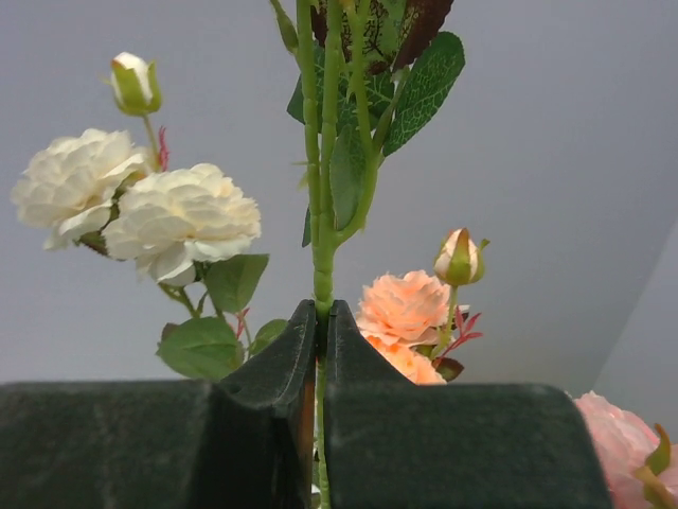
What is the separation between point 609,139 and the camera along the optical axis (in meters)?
0.47

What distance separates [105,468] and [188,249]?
7.44 inches

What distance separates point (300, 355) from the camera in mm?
94

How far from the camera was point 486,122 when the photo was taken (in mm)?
456

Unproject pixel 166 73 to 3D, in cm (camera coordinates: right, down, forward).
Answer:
(-17.8, -18.6, 41.9)

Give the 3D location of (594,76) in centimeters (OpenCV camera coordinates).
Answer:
(27.0, -19.2, 43.9)

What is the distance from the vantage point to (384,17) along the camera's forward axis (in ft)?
0.34

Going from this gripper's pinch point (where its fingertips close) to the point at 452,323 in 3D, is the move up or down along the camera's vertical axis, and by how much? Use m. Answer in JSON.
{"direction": "down", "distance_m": 0.022}

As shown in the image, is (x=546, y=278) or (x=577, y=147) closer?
(x=577, y=147)

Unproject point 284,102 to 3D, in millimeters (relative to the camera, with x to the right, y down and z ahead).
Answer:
(-61, -163, 438)

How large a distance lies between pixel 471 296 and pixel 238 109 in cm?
37.4

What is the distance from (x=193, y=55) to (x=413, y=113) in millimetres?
373

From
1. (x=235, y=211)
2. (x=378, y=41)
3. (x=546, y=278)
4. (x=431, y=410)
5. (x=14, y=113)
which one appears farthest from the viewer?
(x=546, y=278)

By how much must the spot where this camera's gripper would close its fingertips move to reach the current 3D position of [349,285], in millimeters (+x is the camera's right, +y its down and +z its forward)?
(15, 18, 396)

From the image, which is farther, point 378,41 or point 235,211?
point 235,211

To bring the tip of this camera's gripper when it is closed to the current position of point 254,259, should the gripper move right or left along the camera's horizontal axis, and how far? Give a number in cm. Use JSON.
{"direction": "left", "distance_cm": 4.3}

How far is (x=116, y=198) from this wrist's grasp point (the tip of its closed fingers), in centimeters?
14.8

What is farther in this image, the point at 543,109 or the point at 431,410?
the point at 543,109

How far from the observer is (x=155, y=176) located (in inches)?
8.48

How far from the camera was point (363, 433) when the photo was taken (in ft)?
0.10

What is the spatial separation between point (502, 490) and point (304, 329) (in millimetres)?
86

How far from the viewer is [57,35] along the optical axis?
39.8 centimetres

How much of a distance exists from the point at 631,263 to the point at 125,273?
65.8 cm

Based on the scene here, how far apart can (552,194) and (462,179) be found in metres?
0.12

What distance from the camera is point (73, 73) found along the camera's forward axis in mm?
414

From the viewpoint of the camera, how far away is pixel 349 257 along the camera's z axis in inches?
20.70

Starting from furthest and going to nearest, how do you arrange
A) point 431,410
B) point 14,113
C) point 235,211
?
point 14,113
point 235,211
point 431,410
